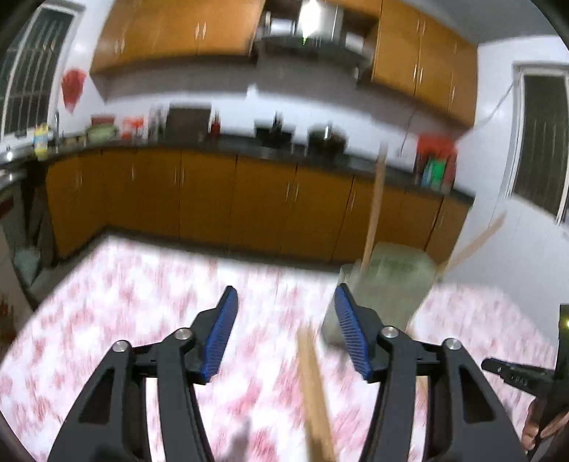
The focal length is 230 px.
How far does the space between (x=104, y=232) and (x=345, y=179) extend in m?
2.01

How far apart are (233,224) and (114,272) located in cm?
119.7

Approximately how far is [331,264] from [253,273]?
1314 millimetres

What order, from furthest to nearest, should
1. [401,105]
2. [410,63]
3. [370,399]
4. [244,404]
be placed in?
[401,105]
[410,63]
[370,399]
[244,404]

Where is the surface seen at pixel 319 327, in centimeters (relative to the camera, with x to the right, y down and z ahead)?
(5.7, 15.8, 34.3)

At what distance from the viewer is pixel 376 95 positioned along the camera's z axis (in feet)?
5.45

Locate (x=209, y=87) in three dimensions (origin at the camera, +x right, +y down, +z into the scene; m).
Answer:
(-0.663, -1.268, 1.625)

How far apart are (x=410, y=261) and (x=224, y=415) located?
32.6 cm

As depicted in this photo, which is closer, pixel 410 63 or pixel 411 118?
pixel 410 63

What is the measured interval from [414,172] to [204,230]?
6.369ft

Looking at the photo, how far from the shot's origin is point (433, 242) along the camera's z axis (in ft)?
5.29

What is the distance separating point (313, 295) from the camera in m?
0.42

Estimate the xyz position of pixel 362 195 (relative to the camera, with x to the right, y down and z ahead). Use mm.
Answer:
(527, -240, 1459)

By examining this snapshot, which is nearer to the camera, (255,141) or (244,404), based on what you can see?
(244,404)

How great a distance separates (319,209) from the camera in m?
1.50

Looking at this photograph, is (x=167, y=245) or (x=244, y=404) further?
(x=167, y=245)

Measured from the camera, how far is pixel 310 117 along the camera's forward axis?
1.76 m

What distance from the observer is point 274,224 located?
1537mm

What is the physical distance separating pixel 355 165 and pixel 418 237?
2.537ft

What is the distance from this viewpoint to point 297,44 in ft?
3.89

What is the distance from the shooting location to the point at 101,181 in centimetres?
134.2

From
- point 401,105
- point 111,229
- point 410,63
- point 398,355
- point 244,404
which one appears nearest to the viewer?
point 398,355

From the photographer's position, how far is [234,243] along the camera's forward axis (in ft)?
5.23
